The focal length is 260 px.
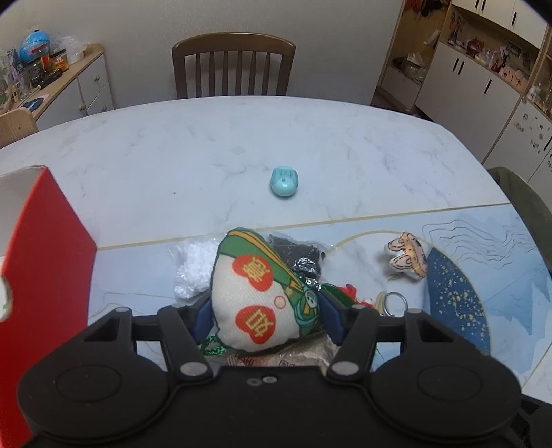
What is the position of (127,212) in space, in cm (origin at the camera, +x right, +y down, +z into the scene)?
(-15.4, -2.4, 24.7)

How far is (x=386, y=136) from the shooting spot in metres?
0.40

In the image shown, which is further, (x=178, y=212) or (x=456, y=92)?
(x=456, y=92)

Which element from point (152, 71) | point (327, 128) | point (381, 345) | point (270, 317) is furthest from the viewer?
point (152, 71)

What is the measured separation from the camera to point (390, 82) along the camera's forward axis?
2.30 m

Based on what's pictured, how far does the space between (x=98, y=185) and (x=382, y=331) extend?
328mm

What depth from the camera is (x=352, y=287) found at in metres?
0.22

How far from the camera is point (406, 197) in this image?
31.4 cm

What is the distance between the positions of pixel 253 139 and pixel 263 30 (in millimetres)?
818

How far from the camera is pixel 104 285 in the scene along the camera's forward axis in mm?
197

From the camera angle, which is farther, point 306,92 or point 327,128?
point 306,92

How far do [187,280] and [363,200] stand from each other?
22.2 centimetres

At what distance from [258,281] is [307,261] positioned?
8.6 centimetres

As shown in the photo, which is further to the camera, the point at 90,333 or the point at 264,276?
the point at 264,276

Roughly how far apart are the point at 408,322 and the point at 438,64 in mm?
2659

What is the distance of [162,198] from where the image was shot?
263mm

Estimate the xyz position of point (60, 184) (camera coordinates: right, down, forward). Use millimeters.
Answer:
(-287, -69, 260)

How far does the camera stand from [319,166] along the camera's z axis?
323 millimetres

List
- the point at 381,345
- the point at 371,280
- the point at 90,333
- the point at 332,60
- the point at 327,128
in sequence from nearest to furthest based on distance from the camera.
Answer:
the point at 90,333
the point at 381,345
the point at 371,280
the point at 327,128
the point at 332,60

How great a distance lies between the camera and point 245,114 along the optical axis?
1.251 feet

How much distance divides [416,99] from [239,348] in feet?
9.18

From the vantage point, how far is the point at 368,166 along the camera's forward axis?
1.114 feet

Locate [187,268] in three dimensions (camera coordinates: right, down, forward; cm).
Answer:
(-6.4, 2.6, 19.2)
